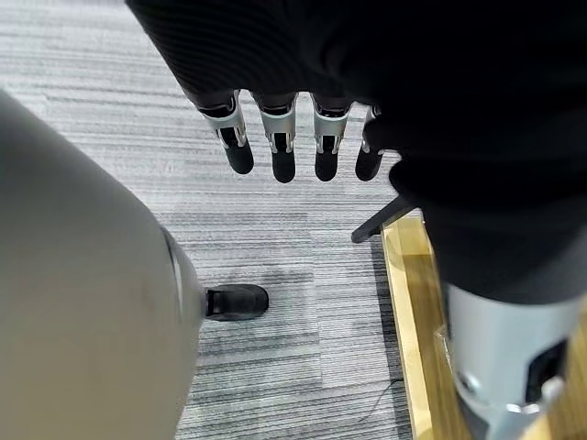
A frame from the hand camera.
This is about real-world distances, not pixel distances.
Operator: What's the length of the vector from the spot at [273, 328] to the spot at [314, 51]?
Robot: Around 20.2 inches.
Operator: Is the spot at [463, 328] more remote from the camera than the spot at [273, 328]?
Robot: No.
Operator: Compare the spot at [496, 290] with the spot at [16, 124]: which one is closer to the camera?
Robot: The spot at [496, 290].
